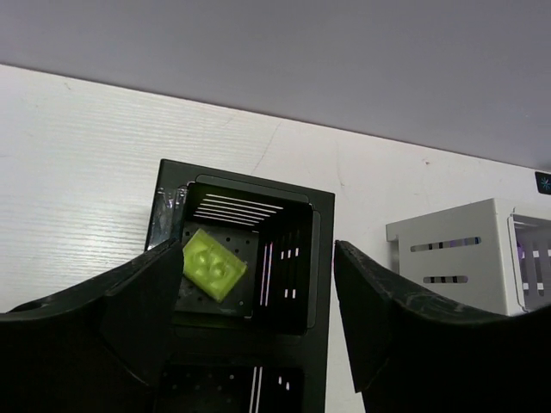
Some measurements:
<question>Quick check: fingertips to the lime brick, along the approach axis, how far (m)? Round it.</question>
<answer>0.05</answer>
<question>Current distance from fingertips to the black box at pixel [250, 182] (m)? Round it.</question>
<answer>0.06</answer>
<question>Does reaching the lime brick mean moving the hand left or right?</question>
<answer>left</answer>
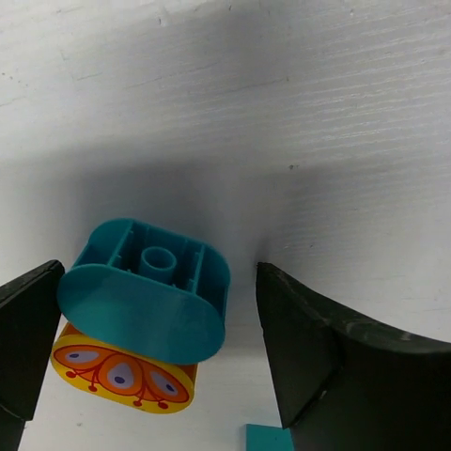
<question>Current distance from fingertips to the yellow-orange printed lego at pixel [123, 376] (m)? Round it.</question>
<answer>0.05</answer>
